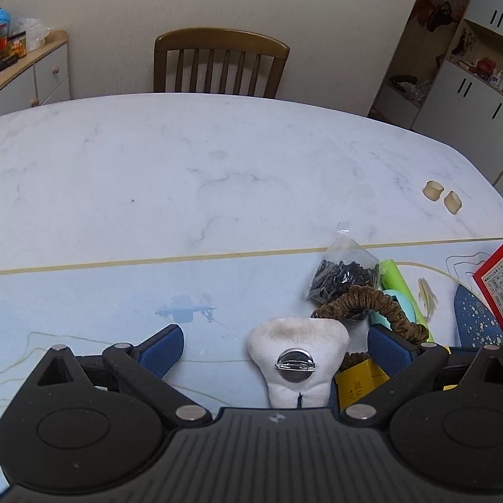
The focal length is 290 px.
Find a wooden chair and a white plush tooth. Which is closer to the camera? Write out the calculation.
Wooden chair: pixel (222, 40), depth ≈ 73.7 cm
White plush tooth: pixel (298, 360), depth ≈ 13.8 cm
Comparison: 13.8 < 73.7
Answer: white plush tooth
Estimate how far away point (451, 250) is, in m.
0.280
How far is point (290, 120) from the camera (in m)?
0.373
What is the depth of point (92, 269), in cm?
16.9
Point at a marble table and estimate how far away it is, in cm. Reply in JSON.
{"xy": [202, 163], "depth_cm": 26.5}
